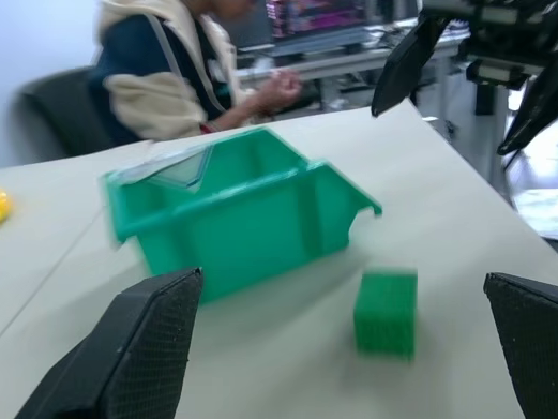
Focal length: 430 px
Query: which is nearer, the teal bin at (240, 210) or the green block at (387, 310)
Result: the green block
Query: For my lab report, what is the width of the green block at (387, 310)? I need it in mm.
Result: 32 millimeters
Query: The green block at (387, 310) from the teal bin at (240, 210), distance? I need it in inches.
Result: 4.4 inches
